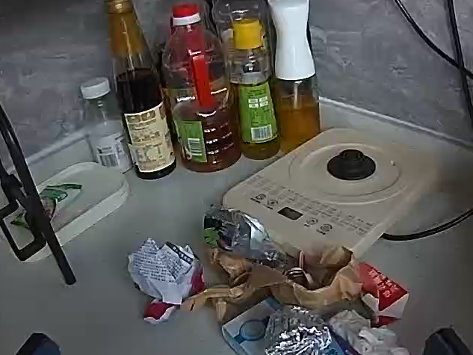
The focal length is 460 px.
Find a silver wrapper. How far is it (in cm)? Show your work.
Position in the image: (300, 335)
Edge pixels: (265, 334), (329, 334)
Size in the image = 329 − 265 = 64 px
Physical size ≈ 4.8 cm
Depth = focal length × physical size ÷ size in the image = 460 × 4.8 ÷ 64 = 34.5 cm
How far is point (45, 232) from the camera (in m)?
0.424
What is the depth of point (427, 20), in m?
0.456
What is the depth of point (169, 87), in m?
0.573
